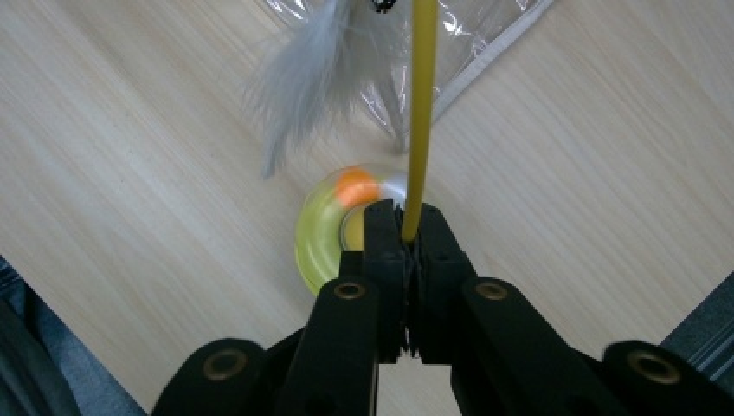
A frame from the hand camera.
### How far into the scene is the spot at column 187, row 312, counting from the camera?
Around 10.6 in

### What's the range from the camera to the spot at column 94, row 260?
Around 10.6 in

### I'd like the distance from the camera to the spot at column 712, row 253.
Around 11.6 in

